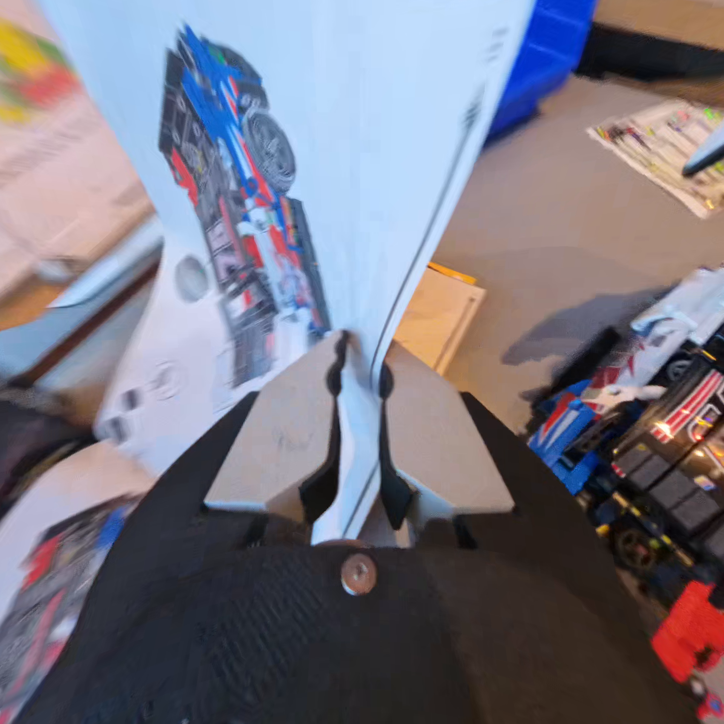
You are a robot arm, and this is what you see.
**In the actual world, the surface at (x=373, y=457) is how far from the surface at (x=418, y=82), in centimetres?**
16.8

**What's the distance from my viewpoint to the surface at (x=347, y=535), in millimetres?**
174

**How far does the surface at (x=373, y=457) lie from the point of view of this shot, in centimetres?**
18.5

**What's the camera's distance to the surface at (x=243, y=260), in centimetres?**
19.3

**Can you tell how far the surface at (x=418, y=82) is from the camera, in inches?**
2.8

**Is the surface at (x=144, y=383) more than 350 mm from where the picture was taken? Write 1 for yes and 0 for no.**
0

